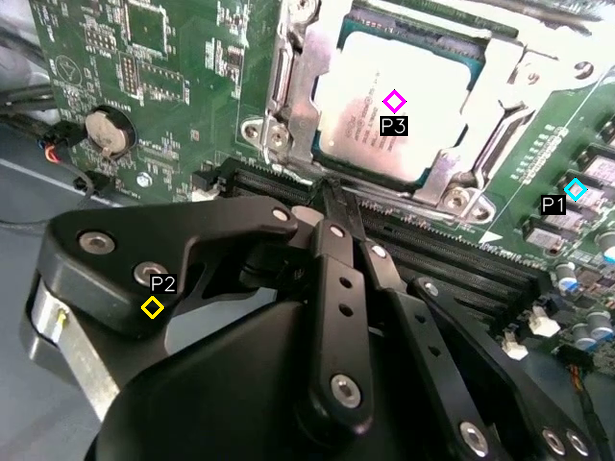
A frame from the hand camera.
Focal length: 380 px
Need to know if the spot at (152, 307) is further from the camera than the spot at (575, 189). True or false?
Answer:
False
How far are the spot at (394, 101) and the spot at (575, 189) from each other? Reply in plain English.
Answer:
I get 66 millimeters.
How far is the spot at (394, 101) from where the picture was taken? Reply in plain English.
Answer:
About 121 millimeters from the camera.
